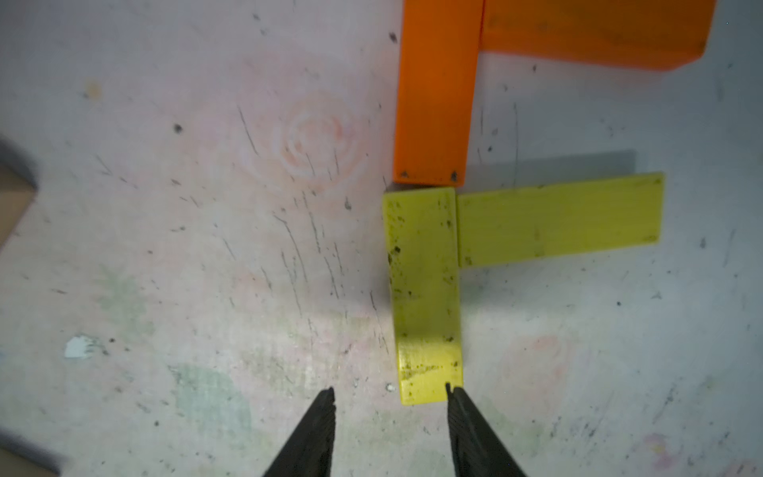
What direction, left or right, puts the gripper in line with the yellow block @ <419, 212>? Going by the photo, right.
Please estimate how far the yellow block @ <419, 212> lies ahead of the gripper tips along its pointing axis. Around 1.6in to go.
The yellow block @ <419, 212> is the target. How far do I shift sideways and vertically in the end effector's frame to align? It's 0.5in to the right and 2.0in up in the gripper's frame.
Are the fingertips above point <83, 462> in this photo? Yes.
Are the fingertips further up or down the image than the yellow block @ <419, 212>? The fingertips are further down in the image.
